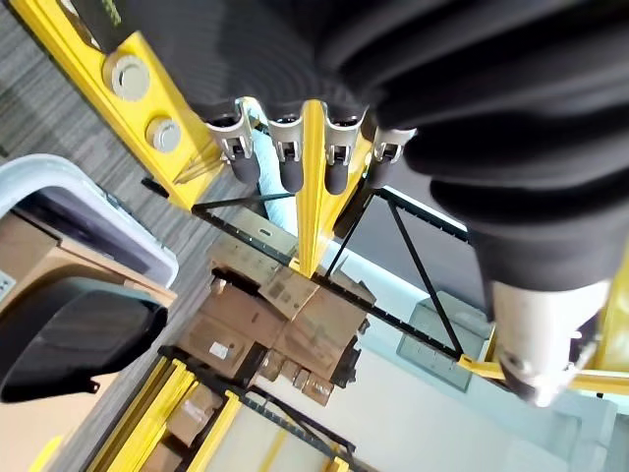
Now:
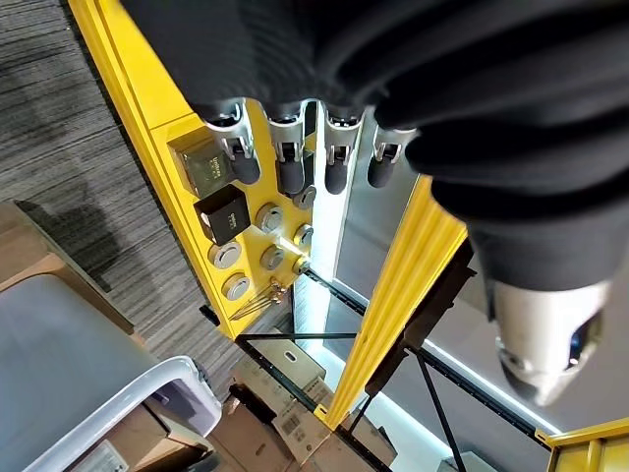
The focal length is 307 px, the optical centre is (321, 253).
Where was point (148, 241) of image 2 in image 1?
[29, 81]
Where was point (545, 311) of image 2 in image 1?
on the gripper
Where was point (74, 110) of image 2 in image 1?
out of view
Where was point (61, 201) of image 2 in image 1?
out of view
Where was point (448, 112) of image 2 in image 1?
on the gripper
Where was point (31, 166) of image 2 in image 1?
out of view
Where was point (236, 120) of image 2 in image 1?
on the gripper
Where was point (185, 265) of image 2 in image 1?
[97, 119]
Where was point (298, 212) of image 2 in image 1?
hidden
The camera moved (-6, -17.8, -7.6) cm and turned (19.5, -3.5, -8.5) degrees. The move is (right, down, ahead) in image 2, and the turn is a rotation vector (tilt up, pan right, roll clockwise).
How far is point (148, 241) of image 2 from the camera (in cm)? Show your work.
Match in image 1: (29, 81)
Lens distortion: small
With the camera's turn undone = (29, 81) rotated by (-19.5, 3.5, 8.5) degrees = (113, 173)
Parallax in y = 173 - 241 = -68 px
Pixels from centre = 173 - 253 = -80 px
Depth = (focal length * move down - pixels from centre * move ahead) / parallax = (307 * (-17.8) - (-80) * (-7.6)) / (-68) = (-5464.6 - 608) / (-68) = -6072.6 / (-68) = 89.3 cm
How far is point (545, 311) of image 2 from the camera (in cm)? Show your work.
Match in image 1: it moves with the camera, so can't triangulate
Estimated depth ~ 6.9 cm
